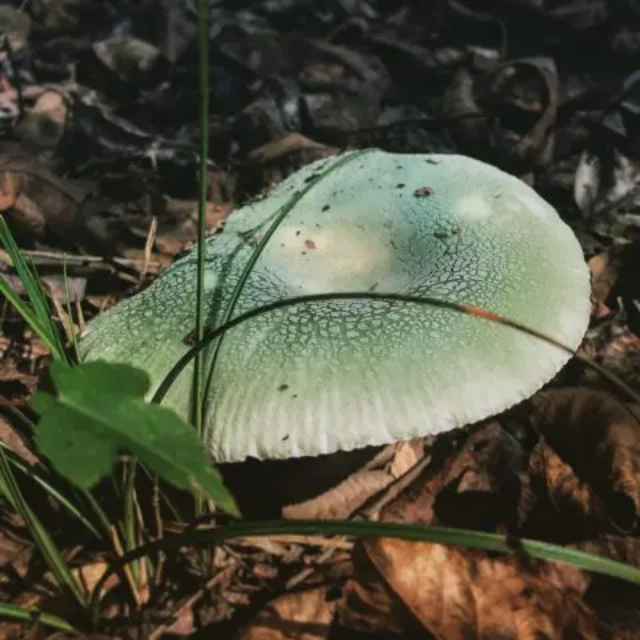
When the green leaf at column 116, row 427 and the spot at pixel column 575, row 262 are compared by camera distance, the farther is the spot at pixel column 575, row 262.
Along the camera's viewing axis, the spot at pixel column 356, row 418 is 22.0 centimetres out.
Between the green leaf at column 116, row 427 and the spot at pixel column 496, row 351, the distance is 8.6 centimetres.
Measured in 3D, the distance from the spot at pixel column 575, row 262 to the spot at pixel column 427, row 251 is 3.4 centimetres.
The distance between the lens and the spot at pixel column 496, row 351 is 22.9 centimetres.
